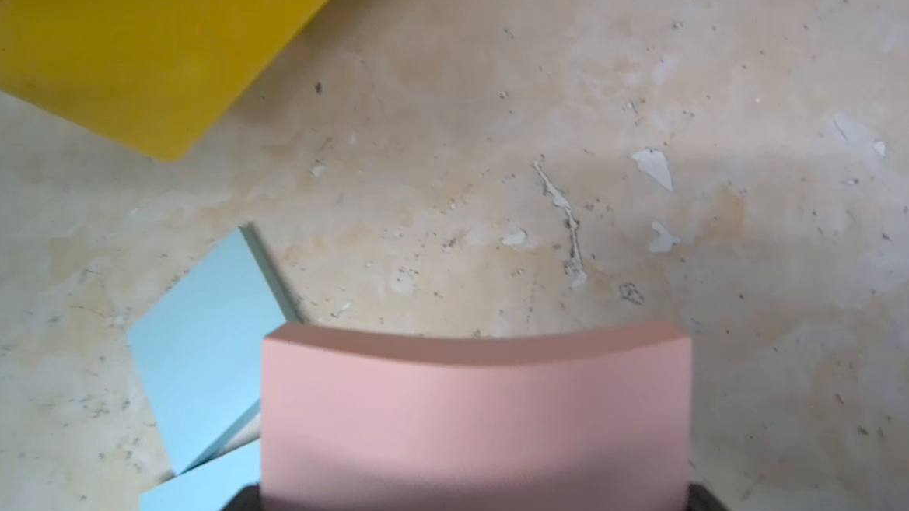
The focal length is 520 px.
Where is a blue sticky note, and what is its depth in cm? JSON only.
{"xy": [197, 339], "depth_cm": 24.5}
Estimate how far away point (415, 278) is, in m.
0.230
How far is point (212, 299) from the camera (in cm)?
24.9
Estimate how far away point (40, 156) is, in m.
0.338
